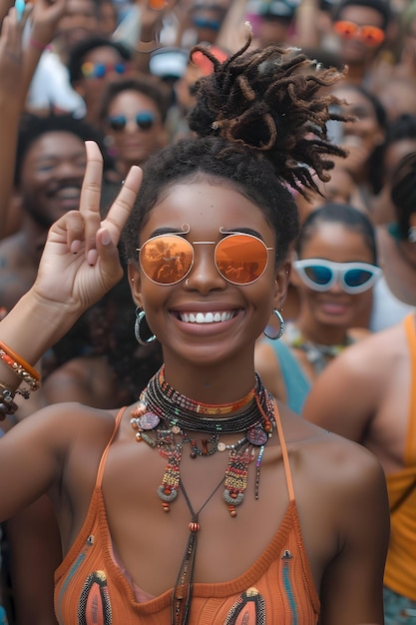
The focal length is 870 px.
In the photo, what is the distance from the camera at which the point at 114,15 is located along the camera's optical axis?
827 cm

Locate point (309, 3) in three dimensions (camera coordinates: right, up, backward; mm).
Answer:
(956, 2901, -8172)

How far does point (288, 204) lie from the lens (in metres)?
2.46

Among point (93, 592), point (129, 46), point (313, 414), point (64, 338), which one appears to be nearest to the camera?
point (93, 592)

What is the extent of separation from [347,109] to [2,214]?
310 centimetres

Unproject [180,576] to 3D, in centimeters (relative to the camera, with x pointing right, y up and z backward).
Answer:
(-7, -66, -217)

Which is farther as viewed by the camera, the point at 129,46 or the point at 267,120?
the point at 129,46

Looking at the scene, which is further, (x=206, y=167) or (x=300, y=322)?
(x=300, y=322)

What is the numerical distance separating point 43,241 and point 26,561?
8.17 feet

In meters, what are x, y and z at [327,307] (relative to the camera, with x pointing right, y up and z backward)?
(0.58, 0.03, -4.20)

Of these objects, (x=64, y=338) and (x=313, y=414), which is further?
(x=64, y=338)

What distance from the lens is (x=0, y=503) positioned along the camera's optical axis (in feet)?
7.18

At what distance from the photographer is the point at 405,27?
28.7 ft

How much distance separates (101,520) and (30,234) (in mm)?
2889

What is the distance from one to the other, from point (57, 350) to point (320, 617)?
2002mm

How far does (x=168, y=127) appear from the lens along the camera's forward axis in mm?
6965

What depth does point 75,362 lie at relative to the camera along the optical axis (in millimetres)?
3686

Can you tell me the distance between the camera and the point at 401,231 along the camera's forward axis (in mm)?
3662

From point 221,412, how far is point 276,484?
9.4 inches

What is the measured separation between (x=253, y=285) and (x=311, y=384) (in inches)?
68.9

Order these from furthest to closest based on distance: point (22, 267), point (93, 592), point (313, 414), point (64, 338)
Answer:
point (22, 267), point (64, 338), point (313, 414), point (93, 592)

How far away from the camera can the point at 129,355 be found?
3.70 metres

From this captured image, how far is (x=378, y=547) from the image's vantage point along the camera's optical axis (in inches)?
90.4
